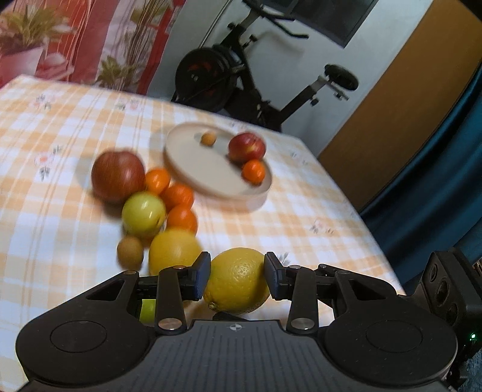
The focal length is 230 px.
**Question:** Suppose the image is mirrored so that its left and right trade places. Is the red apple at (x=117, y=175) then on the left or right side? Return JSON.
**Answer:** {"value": "right"}

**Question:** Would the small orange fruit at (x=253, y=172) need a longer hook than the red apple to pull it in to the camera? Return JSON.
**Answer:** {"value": "yes"}

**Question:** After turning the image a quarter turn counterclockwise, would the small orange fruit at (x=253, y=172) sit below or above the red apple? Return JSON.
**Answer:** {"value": "above"}

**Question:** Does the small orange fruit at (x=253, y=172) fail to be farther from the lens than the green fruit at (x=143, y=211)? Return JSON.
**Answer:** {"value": "no"}

